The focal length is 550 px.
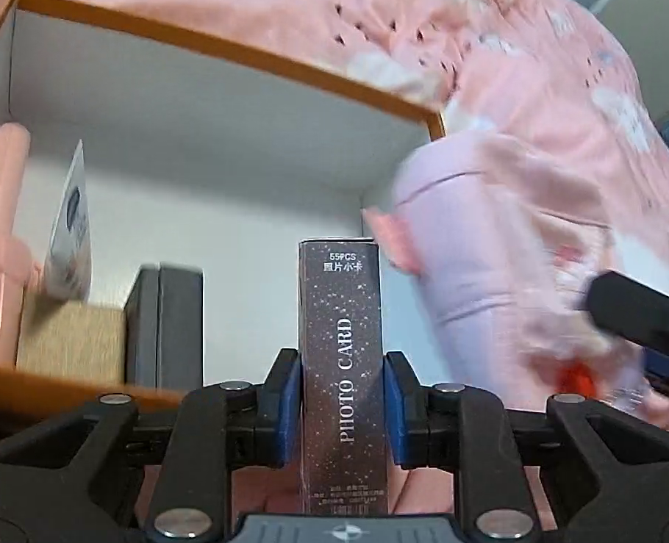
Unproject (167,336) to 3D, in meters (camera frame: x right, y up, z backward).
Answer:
(-0.082, -0.033, -0.261)

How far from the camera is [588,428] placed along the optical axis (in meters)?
0.084

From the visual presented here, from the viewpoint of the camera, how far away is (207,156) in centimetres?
40.7

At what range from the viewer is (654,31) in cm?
194.5

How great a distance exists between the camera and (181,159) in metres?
0.395

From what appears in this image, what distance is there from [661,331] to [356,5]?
591 mm

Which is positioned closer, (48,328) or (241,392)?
(241,392)

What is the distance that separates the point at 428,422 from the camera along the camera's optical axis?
0.343 ft

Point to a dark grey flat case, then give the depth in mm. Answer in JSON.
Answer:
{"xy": [167, 323], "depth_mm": 263}

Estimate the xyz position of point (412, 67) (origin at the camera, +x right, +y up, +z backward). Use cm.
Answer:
(8.2, 21.2, -54.1)

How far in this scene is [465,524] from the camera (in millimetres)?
62

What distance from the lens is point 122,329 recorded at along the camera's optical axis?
0.282 metres

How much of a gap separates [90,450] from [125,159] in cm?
33.3

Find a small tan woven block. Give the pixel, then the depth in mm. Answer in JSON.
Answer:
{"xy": [71, 342], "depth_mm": 264}

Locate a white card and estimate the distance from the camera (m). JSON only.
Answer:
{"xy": [71, 235], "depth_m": 0.240}

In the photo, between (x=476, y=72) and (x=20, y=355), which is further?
(x=476, y=72)

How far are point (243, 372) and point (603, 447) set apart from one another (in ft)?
0.969

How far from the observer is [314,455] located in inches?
5.51

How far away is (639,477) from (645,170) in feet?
3.499

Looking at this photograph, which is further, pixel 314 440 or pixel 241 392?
pixel 314 440
